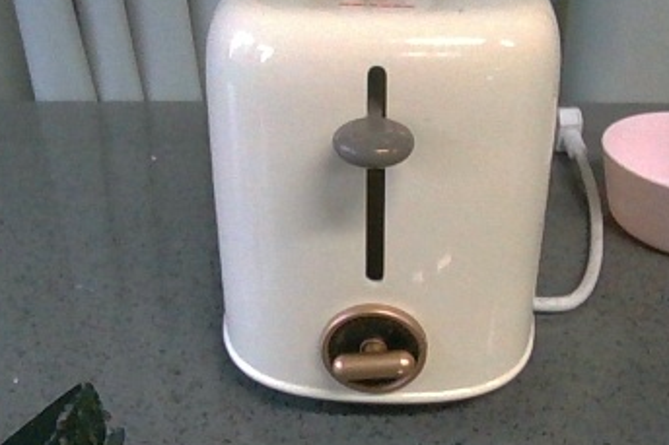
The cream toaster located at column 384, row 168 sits 6.0 in from the gripper's fingertips.
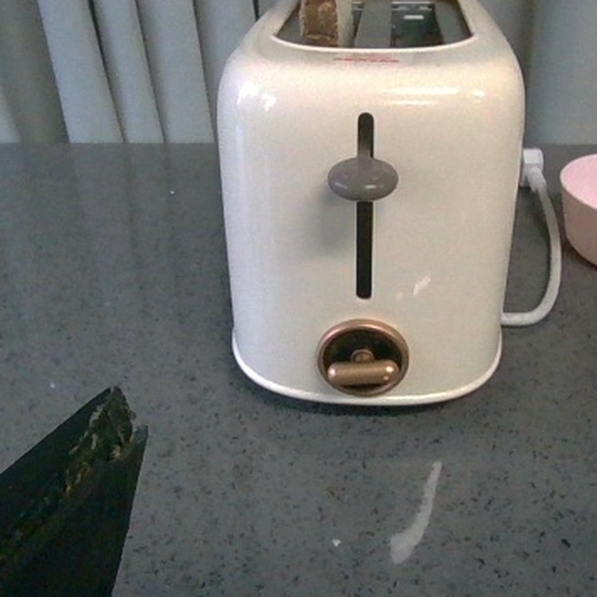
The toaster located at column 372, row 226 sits 6.2 in from the gripper's fingertips.
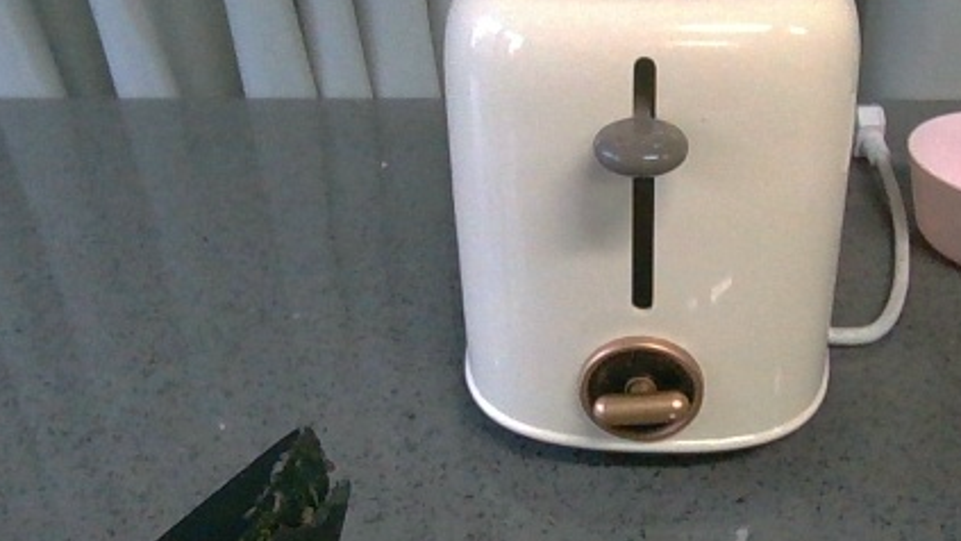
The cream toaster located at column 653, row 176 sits 5.3 in from the gripper's fingertips.
